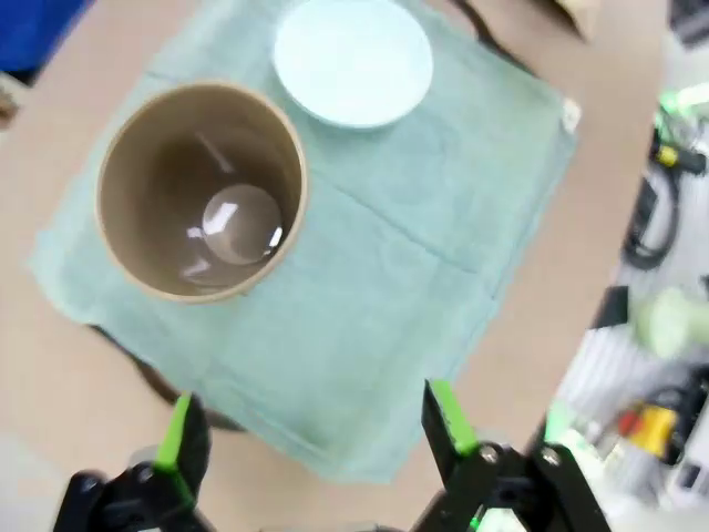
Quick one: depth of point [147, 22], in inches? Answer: 11.2in.
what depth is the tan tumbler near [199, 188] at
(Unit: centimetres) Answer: 25.8cm.
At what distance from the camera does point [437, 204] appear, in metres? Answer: 0.318m.
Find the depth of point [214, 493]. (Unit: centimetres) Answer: 30.7cm.
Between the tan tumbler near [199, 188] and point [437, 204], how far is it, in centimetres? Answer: 18.4cm.
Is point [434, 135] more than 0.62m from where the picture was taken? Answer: No.
